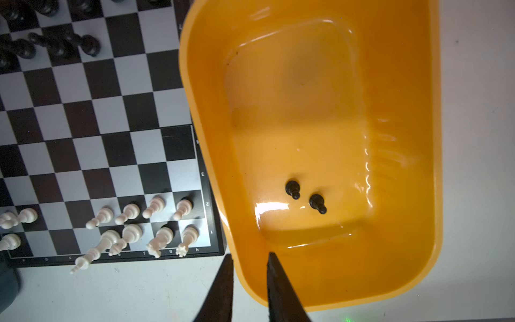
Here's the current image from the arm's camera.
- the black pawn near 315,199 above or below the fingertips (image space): above
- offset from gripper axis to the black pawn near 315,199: right by 7.5 cm, down by 3.5 cm
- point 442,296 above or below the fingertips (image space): below
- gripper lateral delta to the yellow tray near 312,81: right by 6.5 cm
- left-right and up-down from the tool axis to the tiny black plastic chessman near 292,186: right by 4.9 cm, down by 2.2 cm
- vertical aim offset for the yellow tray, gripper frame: up by 7.3 cm
